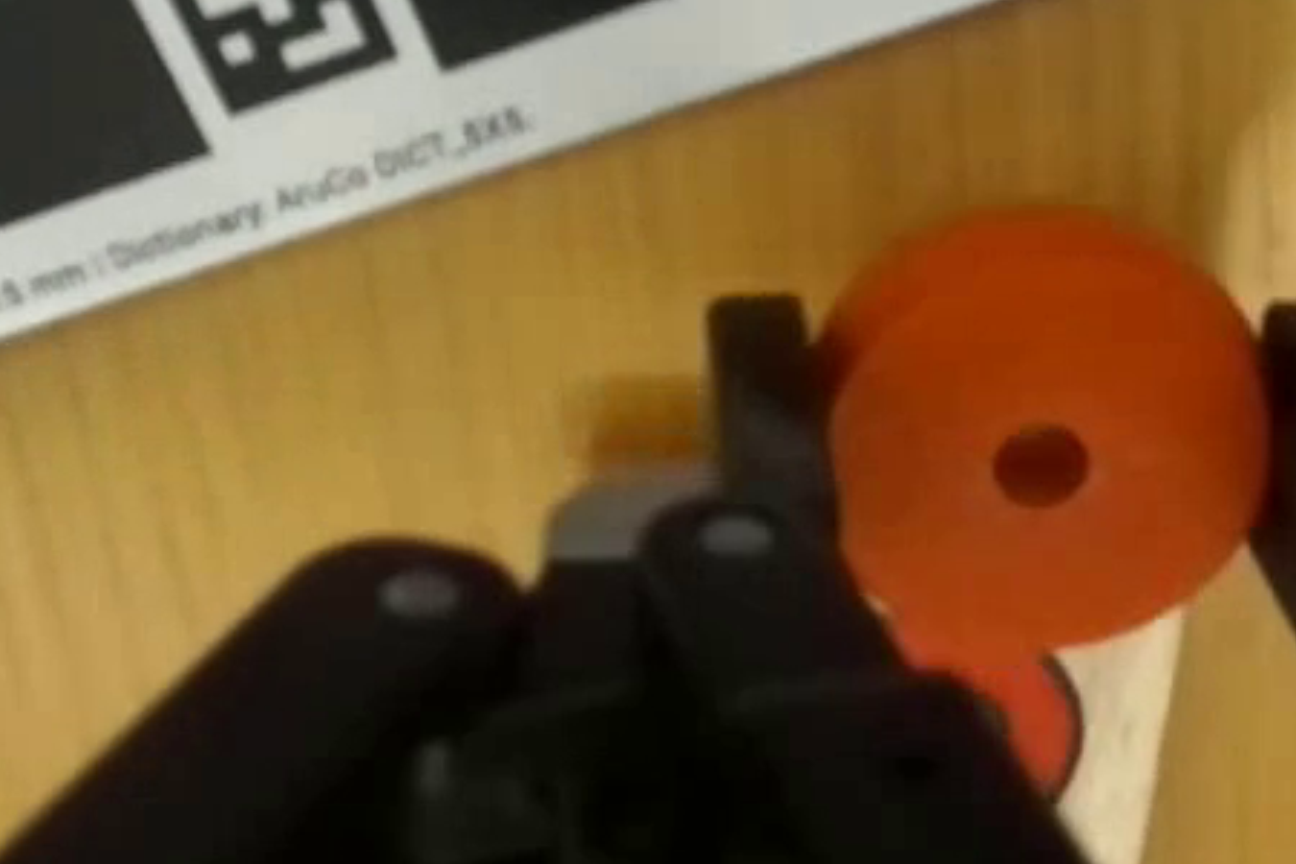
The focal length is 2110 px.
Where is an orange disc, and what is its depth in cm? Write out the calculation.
Location: (1044, 364)
Edges: (950, 218), (1133, 629)
Size in pixels = sqrt((1133 - 950)^2 + (629 - 218)^2) = 450 px
True size ≈ 3.6 cm
Depth = focal length * true size / size in pixels = 2110 * 3.6 / 450 = 16.9 cm
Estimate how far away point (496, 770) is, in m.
0.115
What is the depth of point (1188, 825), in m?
0.208
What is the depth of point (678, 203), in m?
0.182
